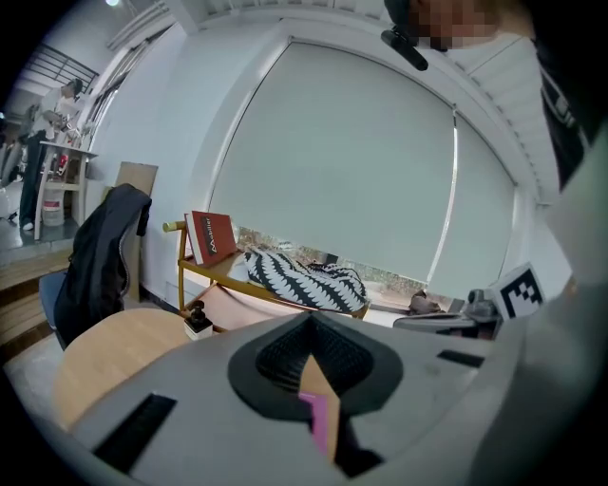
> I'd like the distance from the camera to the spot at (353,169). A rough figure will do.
830 mm, roughly.
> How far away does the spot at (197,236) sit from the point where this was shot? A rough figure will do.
About 380 mm.
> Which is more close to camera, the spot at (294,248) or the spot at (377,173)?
The spot at (377,173).
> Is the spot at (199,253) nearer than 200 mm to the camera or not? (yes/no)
No.
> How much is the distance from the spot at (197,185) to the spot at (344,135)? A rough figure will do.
roughly 975 mm
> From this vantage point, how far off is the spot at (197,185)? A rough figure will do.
About 703 mm from the camera.
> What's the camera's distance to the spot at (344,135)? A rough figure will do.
It's about 796 mm away.
